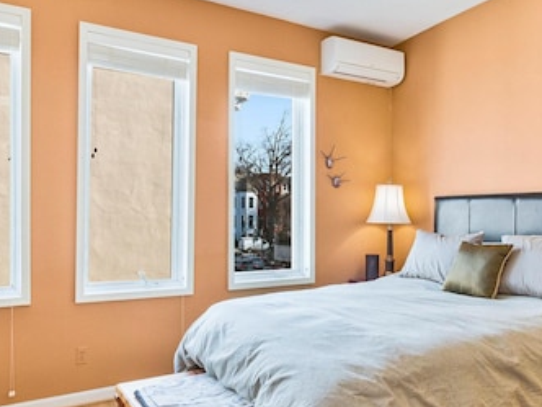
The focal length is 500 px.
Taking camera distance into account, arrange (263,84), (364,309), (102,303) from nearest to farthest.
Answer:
(364,309) < (102,303) < (263,84)

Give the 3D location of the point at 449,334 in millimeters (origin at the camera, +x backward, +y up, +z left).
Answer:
(-2052, -553, -760)

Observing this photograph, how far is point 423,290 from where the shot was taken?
3.08 meters

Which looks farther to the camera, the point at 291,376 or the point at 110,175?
the point at 110,175

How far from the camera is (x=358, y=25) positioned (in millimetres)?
4275

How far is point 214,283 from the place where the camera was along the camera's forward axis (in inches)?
152

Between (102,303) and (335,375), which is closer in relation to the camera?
(335,375)

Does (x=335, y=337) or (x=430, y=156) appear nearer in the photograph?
(x=335, y=337)

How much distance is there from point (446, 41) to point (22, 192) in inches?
133

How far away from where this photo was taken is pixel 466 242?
3117 mm

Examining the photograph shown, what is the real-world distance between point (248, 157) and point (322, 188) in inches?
28.0

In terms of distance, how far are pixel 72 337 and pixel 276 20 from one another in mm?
2846

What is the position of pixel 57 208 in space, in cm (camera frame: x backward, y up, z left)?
(-338, -3, 136)

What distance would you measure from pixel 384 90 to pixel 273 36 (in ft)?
4.08

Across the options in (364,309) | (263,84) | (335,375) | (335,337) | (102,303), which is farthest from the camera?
(263,84)

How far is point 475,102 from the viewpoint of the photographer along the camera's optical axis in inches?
151

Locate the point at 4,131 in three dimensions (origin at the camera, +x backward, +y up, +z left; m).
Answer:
(-3.33, 0.45, 1.66)

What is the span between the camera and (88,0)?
11.5 feet

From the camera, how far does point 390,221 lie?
423 cm

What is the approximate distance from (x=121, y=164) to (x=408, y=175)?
8.11 feet

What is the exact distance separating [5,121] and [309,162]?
2.24 metres

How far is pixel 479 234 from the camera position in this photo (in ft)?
11.1

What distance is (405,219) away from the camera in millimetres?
4253
